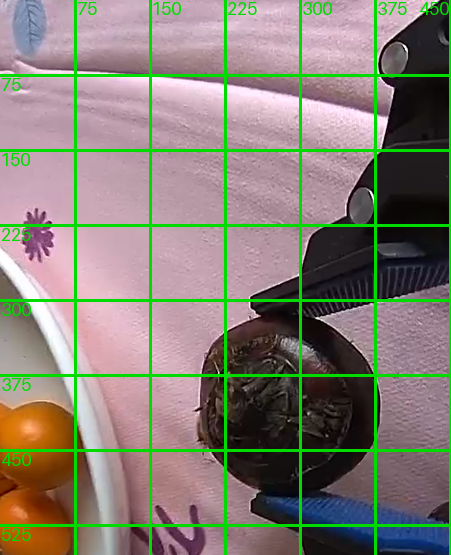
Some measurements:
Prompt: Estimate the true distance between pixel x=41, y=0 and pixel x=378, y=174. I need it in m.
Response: around 0.219 metres

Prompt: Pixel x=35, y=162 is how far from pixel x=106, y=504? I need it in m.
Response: around 0.161 metres

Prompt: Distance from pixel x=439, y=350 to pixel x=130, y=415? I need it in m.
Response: around 0.124 metres

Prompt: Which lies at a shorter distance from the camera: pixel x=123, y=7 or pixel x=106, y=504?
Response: pixel x=106, y=504

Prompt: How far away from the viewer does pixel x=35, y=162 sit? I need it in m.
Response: around 0.230 metres

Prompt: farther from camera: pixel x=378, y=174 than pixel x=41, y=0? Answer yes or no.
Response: no

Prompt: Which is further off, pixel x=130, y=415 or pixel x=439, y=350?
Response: pixel x=130, y=415

